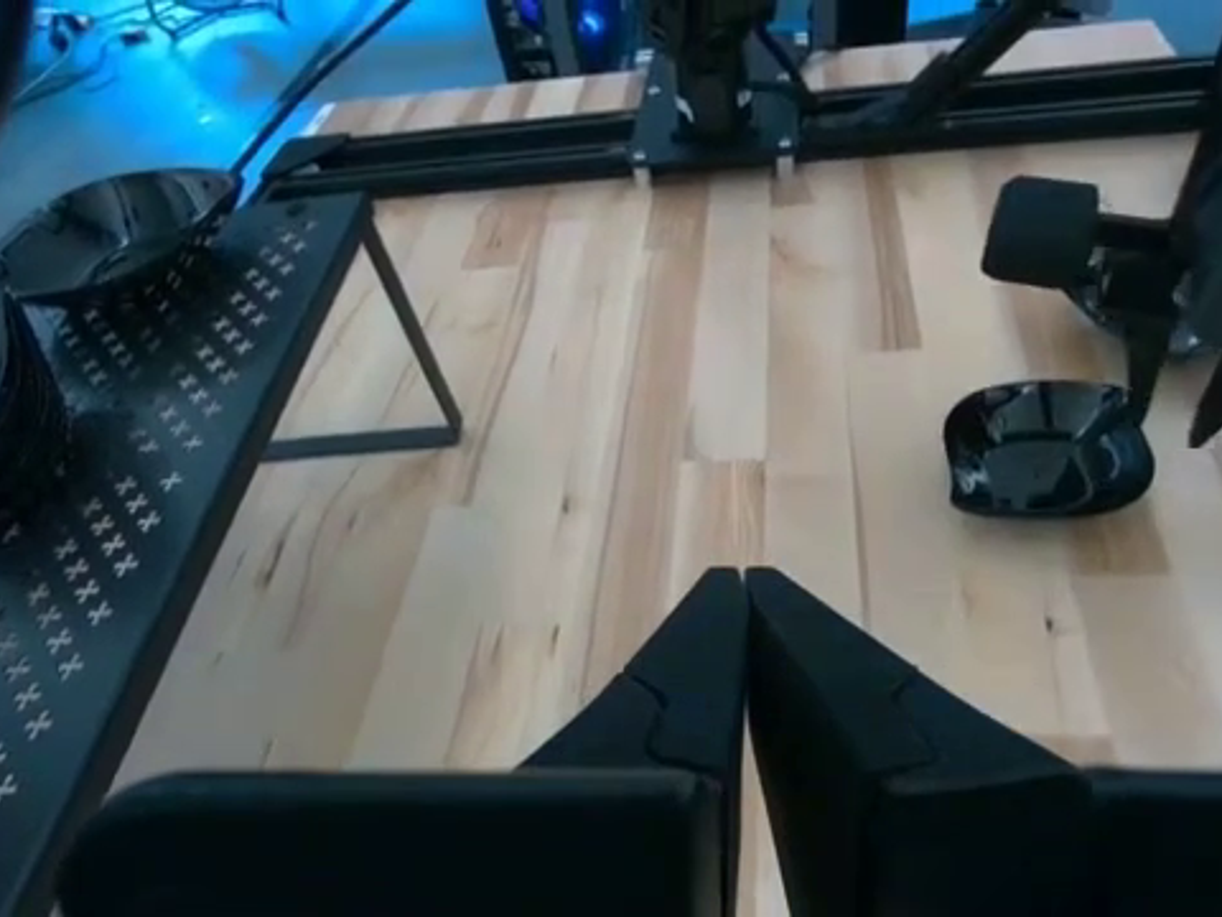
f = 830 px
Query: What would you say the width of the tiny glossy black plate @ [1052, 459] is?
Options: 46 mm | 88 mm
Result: 88 mm
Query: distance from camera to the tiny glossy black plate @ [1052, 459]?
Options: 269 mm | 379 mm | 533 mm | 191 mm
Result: 379 mm
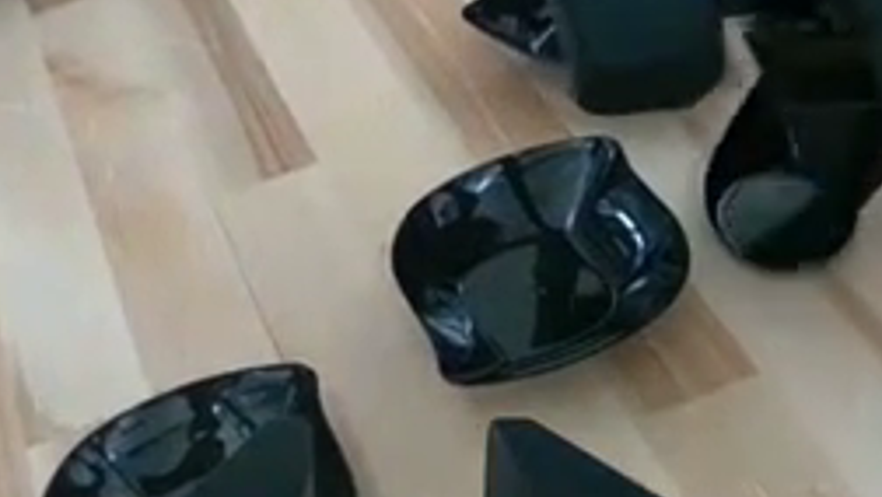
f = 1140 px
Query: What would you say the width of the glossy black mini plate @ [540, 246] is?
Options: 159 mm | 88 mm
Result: 88 mm
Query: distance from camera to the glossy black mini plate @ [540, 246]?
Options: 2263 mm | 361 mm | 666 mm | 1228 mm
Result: 361 mm
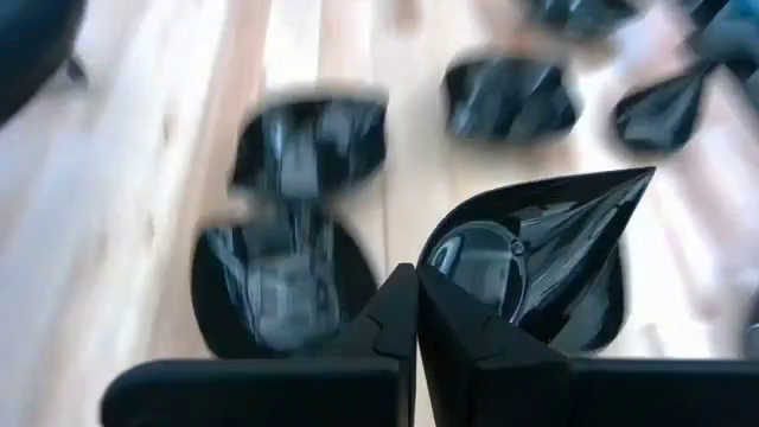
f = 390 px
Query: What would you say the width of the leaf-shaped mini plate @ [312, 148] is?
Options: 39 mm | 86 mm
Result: 86 mm
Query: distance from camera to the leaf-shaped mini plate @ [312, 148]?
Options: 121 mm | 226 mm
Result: 226 mm
